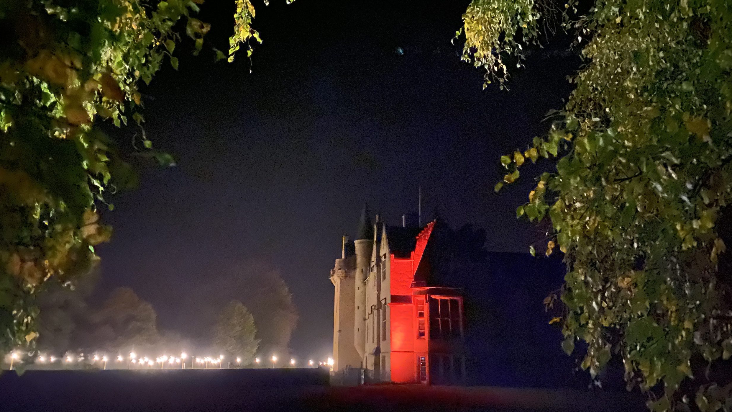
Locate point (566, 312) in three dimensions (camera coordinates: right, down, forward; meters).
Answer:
(1.66, 0.88, 4.51)

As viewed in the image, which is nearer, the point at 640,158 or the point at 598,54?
the point at 640,158

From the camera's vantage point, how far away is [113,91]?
2.53 m

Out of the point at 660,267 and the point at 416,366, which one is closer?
the point at 660,267

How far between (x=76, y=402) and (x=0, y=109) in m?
21.3

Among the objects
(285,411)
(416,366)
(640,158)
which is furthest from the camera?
(416,366)

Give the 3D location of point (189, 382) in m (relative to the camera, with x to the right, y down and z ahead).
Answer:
(-10.76, 10.75, 33.10)

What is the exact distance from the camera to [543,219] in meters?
4.94

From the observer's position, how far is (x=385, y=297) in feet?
119

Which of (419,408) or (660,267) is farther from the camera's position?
(419,408)

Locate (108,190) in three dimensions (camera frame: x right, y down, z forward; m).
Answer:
(-1.64, -0.10, 3.45)

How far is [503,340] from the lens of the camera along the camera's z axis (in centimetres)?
3371

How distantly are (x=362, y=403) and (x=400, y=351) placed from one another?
561 inches

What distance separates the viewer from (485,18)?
580 centimetres

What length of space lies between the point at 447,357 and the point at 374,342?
7095 millimetres

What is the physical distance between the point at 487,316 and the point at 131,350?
5691 centimetres

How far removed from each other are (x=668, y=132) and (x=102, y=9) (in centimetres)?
314

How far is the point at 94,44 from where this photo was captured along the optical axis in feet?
8.38

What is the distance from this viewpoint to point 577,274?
3.88 meters

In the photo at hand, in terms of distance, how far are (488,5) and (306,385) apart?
3109 centimetres

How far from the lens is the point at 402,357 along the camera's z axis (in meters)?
33.0

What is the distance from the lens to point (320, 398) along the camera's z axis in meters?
21.6

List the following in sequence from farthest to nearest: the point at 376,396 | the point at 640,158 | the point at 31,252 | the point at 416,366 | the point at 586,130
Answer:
1. the point at 416,366
2. the point at 376,396
3. the point at 586,130
4. the point at 640,158
5. the point at 31,252
